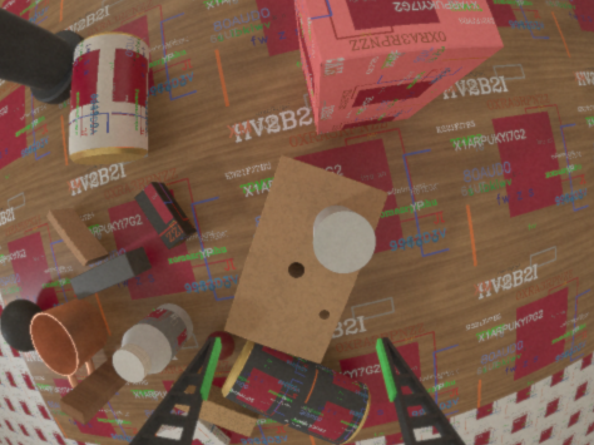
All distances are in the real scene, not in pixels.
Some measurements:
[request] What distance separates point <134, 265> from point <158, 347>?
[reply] 81 mm
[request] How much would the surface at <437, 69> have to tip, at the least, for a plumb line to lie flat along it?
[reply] 0°
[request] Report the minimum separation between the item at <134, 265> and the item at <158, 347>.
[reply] 38 mm
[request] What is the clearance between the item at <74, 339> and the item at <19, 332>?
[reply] 17 mm
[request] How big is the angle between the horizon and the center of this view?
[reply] 83°
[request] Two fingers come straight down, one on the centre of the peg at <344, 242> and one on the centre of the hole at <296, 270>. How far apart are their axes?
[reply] 43 mm
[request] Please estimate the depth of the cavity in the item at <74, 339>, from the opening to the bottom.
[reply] 58 mm
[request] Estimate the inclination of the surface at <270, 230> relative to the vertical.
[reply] 90°
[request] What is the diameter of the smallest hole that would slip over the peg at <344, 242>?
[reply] 33 mm
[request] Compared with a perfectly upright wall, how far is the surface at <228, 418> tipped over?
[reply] 89°
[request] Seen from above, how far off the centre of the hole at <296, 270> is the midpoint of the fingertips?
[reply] 8 mm
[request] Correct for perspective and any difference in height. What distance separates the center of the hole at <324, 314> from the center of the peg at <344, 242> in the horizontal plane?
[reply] 68 mm
